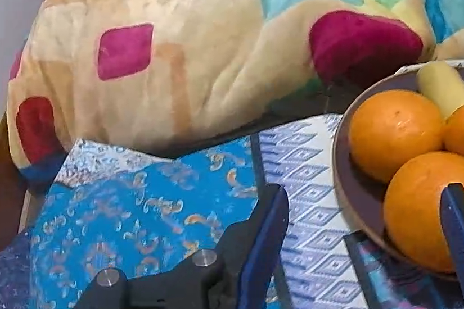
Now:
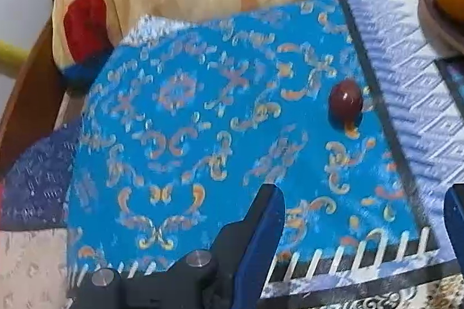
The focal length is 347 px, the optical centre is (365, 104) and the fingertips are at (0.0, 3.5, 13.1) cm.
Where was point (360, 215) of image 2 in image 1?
out of view
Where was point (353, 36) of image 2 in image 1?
[261, 202]
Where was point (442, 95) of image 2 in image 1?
[350, 283]
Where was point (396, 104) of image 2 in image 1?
[300, 294]
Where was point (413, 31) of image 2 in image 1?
[325, 194]
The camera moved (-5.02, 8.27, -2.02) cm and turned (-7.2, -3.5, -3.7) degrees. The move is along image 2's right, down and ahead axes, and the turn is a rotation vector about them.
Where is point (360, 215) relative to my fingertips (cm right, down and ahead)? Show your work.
Same point in image 1: out of view, so can't triangulate
Estimated depth ≈ 15.6 cm
Right of the camera ≈ -0.2 cm
Down from the camera ≈ 5.2 cm
From the fingertips = (right, down, depth) - fingertips = (-0.2, 5.2, 15.6) - (0.0, 3.5, 13.1) = (-0.2, 1.7, 2.5) cm
Between the fingers? no
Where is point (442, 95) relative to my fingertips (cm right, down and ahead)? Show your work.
Same point in image 1: (350, 283)
Lens distortion: too large to triangulate
Estimated depth ≈ 20.8 cm
Right of the camera = (x - centre x) · depth / focal length = (442 - 365) · 20.8 / 347 = 4.6 cm
Down from the camera = (y - centre y) · depth / focal length = (95 - 104) · 20.8 / 347 = -0.5 cm
From the fingertips = (right, down, depth) - fingertips = (4.6, -0.5, 20.8) - (0.0, 3.5, 13.1) = (4.6, -4.0, 7.7) cm
Between the fingers? no
